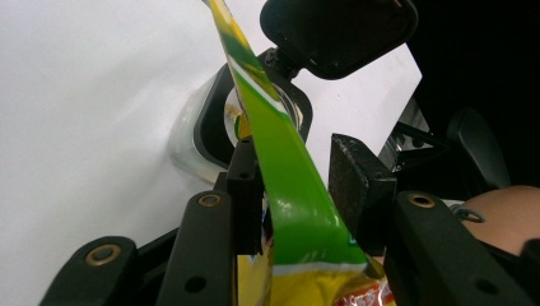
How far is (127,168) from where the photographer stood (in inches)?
8.12

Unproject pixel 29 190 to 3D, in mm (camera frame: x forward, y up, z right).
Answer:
(174, -24, -152)

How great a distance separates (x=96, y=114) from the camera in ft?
0.651

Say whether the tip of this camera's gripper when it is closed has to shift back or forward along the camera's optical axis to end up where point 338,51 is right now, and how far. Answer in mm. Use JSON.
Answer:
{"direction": "forward", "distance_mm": 65}

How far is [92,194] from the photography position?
7.57 inches

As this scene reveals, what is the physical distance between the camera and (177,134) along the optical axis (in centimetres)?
22.8

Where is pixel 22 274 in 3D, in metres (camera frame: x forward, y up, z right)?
(0.168, -0.074, -0.151)

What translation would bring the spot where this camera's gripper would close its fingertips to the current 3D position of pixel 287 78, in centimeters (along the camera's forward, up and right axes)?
(8.3, 5.5, 0.2)

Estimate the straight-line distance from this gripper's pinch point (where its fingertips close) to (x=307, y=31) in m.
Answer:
0.097

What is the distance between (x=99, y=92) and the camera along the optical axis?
0.660 ft

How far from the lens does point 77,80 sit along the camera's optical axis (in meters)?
0.194

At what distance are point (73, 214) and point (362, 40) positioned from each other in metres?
0.218

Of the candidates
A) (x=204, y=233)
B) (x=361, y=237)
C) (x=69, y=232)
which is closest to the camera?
(x=204, y=233)

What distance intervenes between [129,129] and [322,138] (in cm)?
20.3

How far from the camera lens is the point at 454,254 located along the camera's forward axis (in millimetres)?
56

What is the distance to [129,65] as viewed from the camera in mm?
214

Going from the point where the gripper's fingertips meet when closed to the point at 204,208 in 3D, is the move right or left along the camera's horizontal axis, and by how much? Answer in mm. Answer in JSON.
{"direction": "left", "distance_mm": 27}

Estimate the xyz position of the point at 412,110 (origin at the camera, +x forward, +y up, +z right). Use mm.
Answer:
(1588, 248, 818)

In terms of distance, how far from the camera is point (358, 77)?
0.368 m

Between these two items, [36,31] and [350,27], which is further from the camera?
[36,31]

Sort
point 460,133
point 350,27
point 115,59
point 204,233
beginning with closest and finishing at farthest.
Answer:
point 204,233 < point 350,27 < point 115,59 < point 460,133

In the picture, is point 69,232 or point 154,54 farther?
point 154,54

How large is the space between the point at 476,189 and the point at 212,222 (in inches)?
17.91

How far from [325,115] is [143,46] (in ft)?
0.667

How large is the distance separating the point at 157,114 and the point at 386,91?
1.048 ft

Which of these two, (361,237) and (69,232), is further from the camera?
(69,232)

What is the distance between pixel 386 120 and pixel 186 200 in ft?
0.982
